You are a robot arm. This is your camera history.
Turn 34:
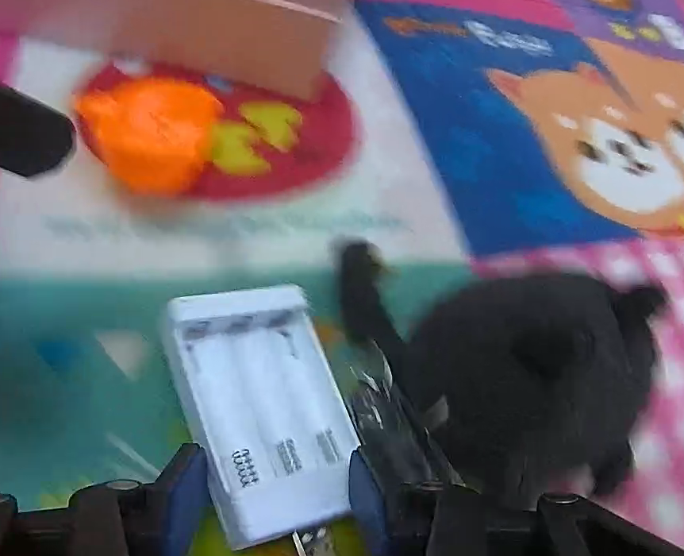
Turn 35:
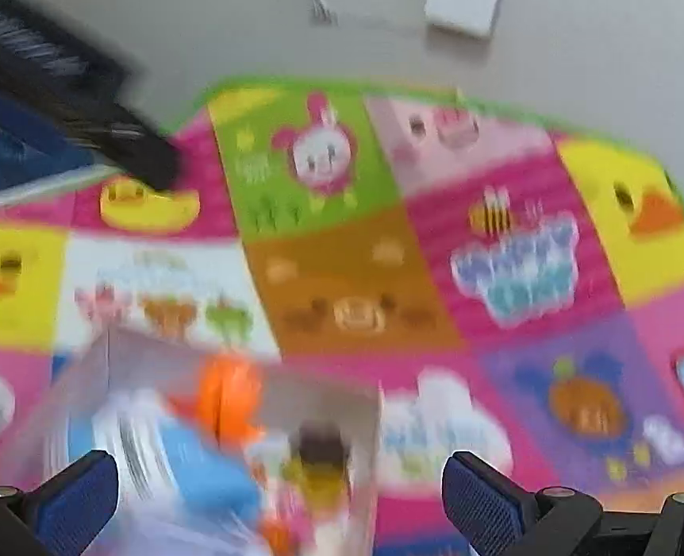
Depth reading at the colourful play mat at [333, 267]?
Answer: 0.646 m
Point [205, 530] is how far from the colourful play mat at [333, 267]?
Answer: 0.411 m
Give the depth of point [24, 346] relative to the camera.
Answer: 0.415 m
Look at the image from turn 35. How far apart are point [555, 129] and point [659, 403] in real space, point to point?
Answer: 0.336 m
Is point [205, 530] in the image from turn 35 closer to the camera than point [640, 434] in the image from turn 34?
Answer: Nope
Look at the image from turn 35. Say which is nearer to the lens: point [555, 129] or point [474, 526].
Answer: Point [474, 526]
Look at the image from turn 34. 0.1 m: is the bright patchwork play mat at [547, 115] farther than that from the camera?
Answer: Yep
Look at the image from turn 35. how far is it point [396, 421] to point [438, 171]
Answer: 0.317 m
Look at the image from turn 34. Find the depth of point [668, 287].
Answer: 0.265 m
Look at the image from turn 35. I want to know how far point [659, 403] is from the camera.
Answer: 0.540 m
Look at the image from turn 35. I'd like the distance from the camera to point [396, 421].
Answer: 0.467 m
